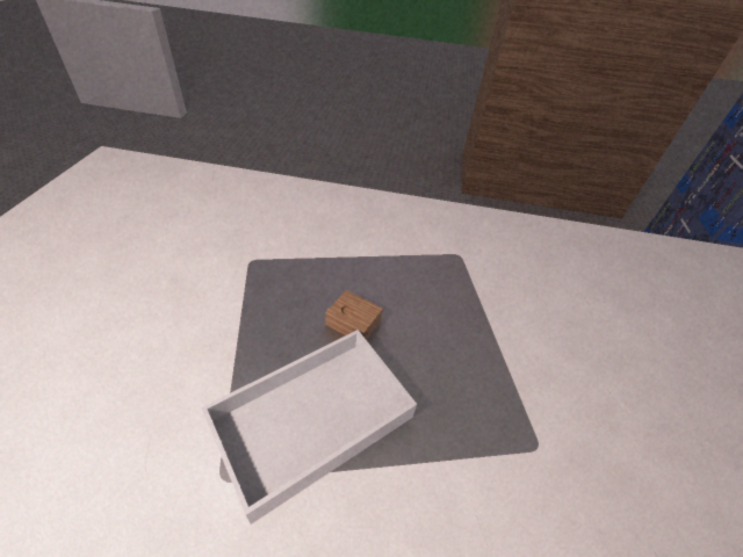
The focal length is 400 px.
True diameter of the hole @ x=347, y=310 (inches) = 0.7 inches
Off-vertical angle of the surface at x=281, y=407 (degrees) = 90 degrees
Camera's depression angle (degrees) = 45 degrees
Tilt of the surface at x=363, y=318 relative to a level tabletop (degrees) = 1 degree
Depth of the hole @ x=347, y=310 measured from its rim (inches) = 0.2 inches
